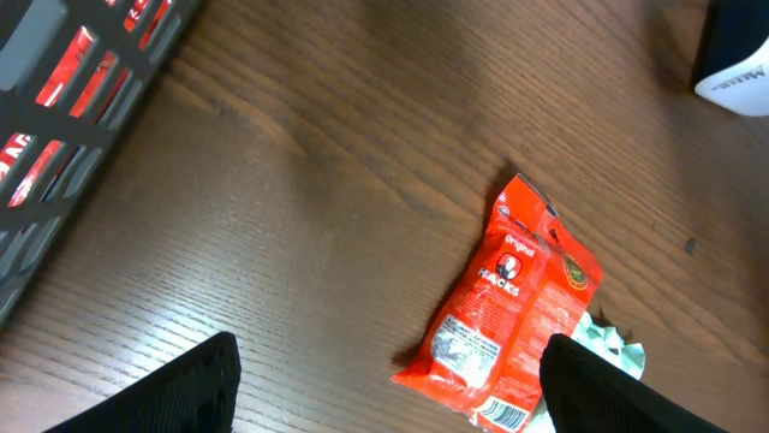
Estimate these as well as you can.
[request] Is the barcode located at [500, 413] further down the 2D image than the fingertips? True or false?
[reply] True.
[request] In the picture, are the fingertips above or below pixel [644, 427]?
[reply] Above.
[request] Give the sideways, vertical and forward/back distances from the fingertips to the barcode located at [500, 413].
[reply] Right by 7.9 cm, then down by 16.8 cm, then forward by 11.1 cm.
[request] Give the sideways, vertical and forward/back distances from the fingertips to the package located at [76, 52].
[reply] Left by 9.2 cm, then up by 6.6 cm, then forward by 5.3 cm.
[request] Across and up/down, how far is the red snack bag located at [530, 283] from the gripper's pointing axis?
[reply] Right by 9.7 cm, then down by 8.4 cm.
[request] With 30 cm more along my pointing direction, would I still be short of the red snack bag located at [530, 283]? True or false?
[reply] False.
